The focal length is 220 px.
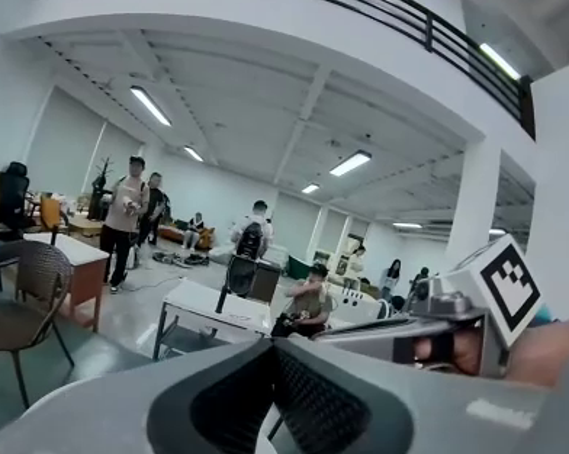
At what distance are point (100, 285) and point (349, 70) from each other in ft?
8.64

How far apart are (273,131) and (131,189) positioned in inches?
91.20

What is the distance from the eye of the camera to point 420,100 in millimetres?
1424

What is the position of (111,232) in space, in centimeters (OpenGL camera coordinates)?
(-213.4, -6.5, -225.5)

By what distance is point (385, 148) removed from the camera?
2828 millimetres

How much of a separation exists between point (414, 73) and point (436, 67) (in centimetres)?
28.5

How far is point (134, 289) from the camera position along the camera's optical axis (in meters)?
2.59

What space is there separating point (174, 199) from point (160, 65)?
3223 mm

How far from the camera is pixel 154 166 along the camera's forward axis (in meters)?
4.86

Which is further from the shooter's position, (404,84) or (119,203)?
(119,203)

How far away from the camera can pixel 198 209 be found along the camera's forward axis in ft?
15.99

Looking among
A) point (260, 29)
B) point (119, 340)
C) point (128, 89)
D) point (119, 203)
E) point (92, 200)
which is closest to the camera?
point (260, 29)

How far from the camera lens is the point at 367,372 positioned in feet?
0.23

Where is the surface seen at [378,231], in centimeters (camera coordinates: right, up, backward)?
(201.5, -8.9, -452.5)

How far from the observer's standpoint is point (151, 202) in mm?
3625

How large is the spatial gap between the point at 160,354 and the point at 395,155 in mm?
3602

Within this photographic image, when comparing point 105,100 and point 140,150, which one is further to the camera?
point 140,150

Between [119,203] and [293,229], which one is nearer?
[119,203]

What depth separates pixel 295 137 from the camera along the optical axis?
10.083ft

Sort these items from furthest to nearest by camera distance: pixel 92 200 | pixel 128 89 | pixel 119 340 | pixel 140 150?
pixel 140 150 > pixel 92 200 > pixel 128 89 > pixel 119 340

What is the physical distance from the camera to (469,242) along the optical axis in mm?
1427

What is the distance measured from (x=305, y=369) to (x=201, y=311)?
139.9cm

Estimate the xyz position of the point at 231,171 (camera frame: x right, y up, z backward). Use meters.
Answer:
(-1.215, 1.279, -4.871)
